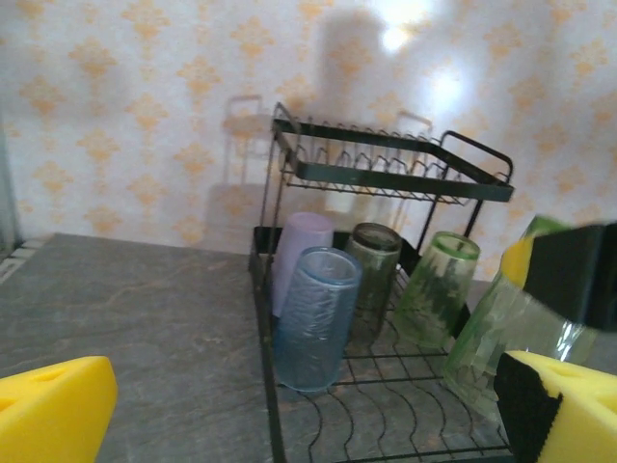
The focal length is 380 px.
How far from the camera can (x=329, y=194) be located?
0.642 metres

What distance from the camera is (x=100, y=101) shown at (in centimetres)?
54.8

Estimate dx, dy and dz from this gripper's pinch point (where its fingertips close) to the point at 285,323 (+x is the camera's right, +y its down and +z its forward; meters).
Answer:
(-0.020, 0.060, 0.303)

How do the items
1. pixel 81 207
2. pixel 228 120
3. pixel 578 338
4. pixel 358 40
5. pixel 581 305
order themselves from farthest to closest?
1. pixel 81 207
2. pixel 228 120
3. pixel 358 40
4. pixel 578 338
5. pixel 581 305

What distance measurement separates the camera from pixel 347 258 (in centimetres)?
39.7

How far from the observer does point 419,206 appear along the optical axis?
26.22 inches

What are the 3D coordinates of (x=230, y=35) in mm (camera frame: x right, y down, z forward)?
(-101, -273, 522)

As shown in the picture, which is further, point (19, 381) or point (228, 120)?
point (228, 120)

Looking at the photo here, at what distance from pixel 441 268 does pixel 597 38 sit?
17.08 inches

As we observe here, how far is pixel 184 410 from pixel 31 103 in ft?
1.579

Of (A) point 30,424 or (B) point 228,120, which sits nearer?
(A) point 30,424

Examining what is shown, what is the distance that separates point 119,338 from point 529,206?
0.694 metres

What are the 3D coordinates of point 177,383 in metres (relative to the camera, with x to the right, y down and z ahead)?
(-0.139, 0.166, 0.416)

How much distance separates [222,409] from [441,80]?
21.16 inches

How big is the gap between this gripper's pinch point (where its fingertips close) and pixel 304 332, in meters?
0.299

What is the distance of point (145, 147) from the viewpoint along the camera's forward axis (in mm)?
583

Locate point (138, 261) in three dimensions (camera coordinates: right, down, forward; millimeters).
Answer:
(-262, 47, 599)

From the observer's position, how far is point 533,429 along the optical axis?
0.080m

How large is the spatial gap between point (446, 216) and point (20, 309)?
65.7cm

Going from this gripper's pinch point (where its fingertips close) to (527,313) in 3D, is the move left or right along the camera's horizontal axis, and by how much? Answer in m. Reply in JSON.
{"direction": "right", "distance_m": 0.159}

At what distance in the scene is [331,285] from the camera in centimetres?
36.2

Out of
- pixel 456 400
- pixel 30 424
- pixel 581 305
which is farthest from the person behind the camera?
pixel 456 400

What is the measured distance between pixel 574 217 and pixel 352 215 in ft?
1.373

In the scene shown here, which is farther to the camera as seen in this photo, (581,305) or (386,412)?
(386,412)

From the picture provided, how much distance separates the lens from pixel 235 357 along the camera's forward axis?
18.26 inches

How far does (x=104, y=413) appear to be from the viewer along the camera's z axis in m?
0.090

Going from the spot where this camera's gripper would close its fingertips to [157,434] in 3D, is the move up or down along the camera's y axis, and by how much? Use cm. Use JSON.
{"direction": "down", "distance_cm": 15.9}
